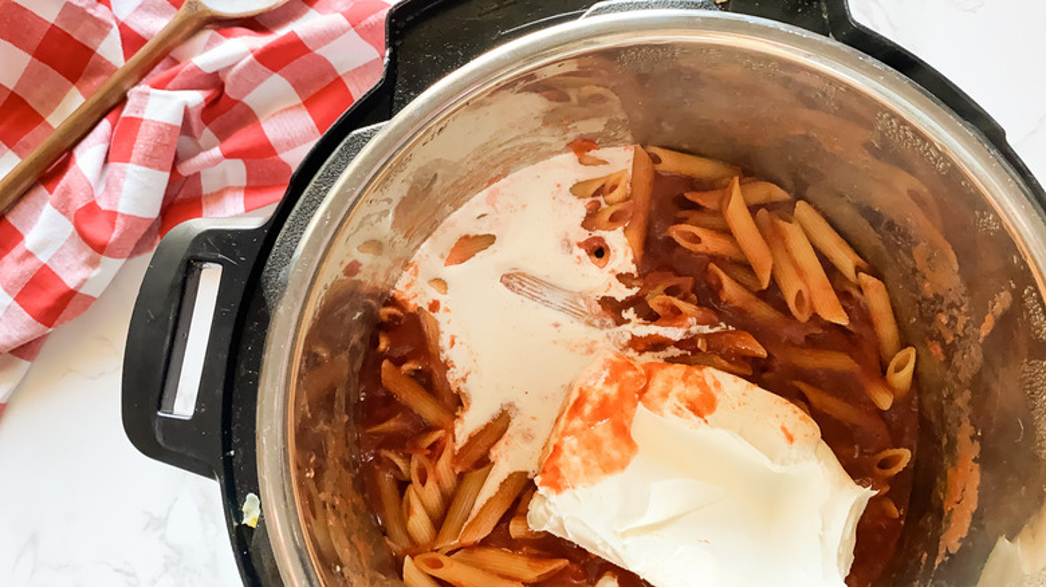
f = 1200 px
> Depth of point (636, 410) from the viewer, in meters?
I'd say 0.446 m.
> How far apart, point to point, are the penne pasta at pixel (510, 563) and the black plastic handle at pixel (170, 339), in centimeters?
They're about 14.6 cm apart.
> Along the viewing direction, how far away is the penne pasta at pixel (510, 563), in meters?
Its depth is about 0.441 m.
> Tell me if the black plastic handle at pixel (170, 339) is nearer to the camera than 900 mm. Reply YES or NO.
YES
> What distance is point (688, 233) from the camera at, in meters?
Depth: 0.453 m.
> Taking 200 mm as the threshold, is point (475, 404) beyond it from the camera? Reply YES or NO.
YES
